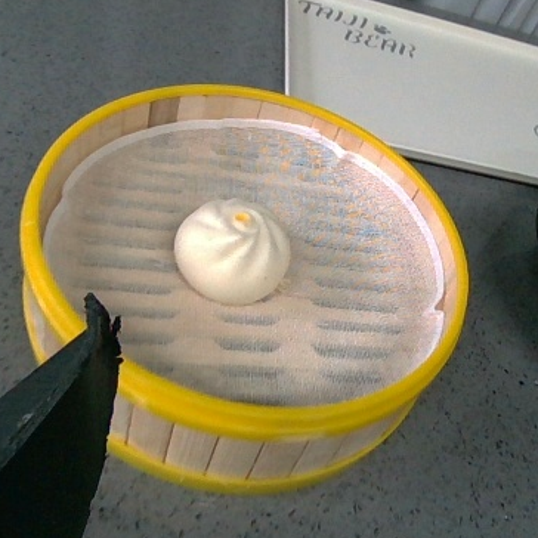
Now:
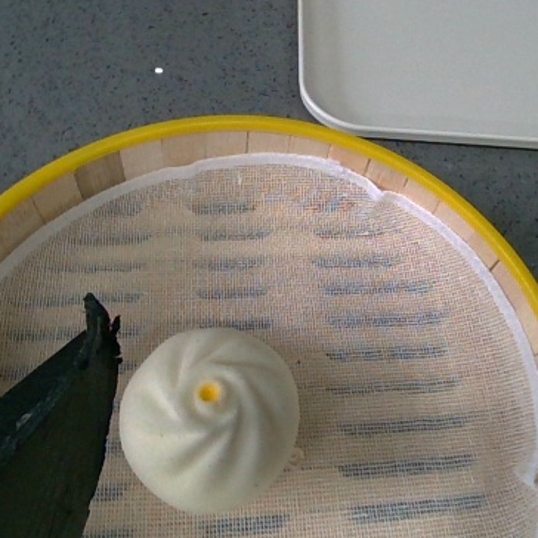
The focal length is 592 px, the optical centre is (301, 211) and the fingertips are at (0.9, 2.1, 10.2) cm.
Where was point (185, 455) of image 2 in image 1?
[225, 249]
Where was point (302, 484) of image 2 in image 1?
[286, 303]
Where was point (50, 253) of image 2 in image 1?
[123, 157]
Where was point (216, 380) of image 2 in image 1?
[246, 212]
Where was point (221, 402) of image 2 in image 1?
[249, 223]
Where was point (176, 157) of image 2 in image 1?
[212, 112]
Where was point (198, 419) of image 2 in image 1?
[235, 229]
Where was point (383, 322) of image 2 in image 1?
[341, 230]
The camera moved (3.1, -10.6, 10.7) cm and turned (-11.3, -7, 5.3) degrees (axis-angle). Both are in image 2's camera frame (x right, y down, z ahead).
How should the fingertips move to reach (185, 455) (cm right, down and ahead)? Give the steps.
Same point in image 1: (225, 249)
Lens distortion: small
Without the rotation = (225, 249) rotated by (11.3, 7, -5.3) degrees = (296, 135)
Parallax in y = 135 - 455 = -320 px
Pixels from centre = 135 - 211 = -76 px
Depth = (focal length × move down - pixels from centre × move ahead) / parallax = (592 × (-10.6) - (-76) × 10.7) / (-320) = (-6275.2 - (-813.2)) / (-320) = -5462 / (-320) = 17.1 cm
Right of the camera = (x - centre x) × depth / focal length = (185 - 301) × 17.1 / 592 = -3.4 cm
Down from the camera = (y - centre y) × depth / focal length = (455 - 211) × 17.1 / 592 = 7.0 cm
Offset = (right, down, depth) - fingertips = (-3.4, 7.0, 17.1) - (0.9, 2.1, 10.2) = (-4.3, 4.9, 6.9) cm
Between the fingers? no
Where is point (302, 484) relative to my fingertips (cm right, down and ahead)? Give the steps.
Same point in image 1: (286, 303)
Lens distortion: small
Without the rotation = (286, 303) rotated by (11.3, 7, -5.3) degrees = (362, 183)
Parallax in y = 183 - 484 = -301 px
Pixels from centre = 183 - 211 = -28 px
Depth = (focal length × move down - pixels from centre × move ahead) / parallax = (592 × (-10.6) - (-28) × 10.7) / (-301) = (-6275.2 - (-299.6)) / (-301) = -5975.6 / (-301) = 19.9 cm
Right of the camera = (x - centre x) × depth / focal length = (302 - 301) × 19.9 / 592 = 0.0 cm
Down from the camera = (y - centre y) × depth / focal length = (484 - 211) × 19.9 / 592 = 9.2 cm
Offset = (right, down, depth) - fingertips = (0.0, 9.2, 19.9) - (0.9, 2.1, 10.2) = (-0.9, 7.1, 9.7) cm
Between the fingers? no
